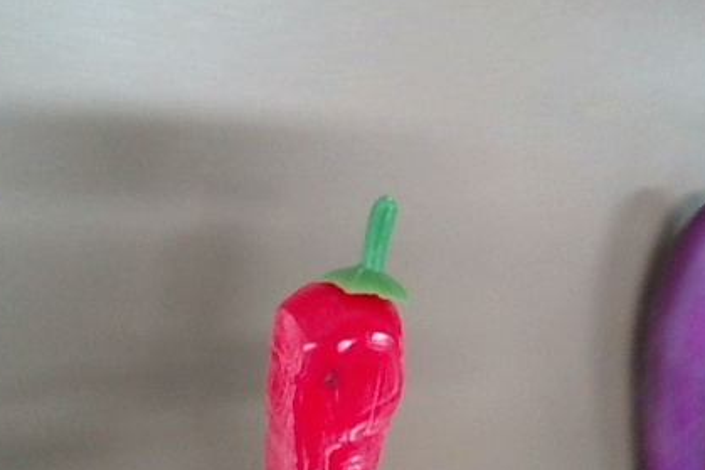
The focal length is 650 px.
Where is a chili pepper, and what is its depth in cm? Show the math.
Pixel: (335, 388)
Endpoints: (267, 441), (383, 446)
Span in the image = sqrt((383 - 267)^2 + (446 - 441)^2) = 116 px
Actual span ≈ 2.7 cm
Distance = focal length * actual span / span in the image = 650 * 2.7 / 116 = 15.1 cm
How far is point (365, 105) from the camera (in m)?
0.28
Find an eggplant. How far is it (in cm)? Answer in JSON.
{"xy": [694, 295], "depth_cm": 33.2}
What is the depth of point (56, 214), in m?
0.26
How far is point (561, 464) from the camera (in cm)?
38.2
